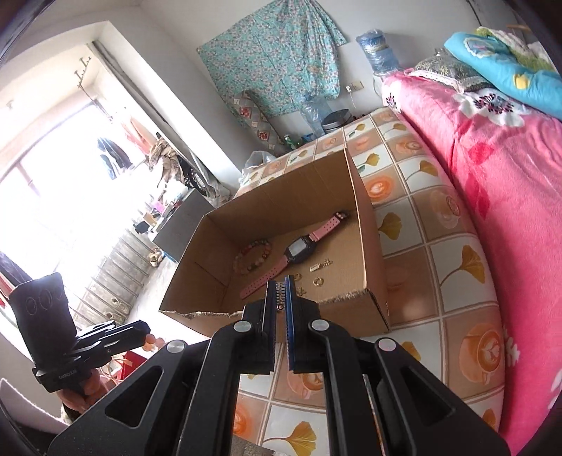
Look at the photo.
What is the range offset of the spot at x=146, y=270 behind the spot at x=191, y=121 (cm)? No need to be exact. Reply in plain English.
The depth offset of the spot at x=146, y=270 relative to the spot at x=191, y=121 is 68 centimeters.
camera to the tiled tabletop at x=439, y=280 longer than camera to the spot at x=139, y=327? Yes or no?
yes
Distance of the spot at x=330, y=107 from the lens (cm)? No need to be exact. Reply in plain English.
The spot at x=330, y=107 is at a depth of 177 centimeters.
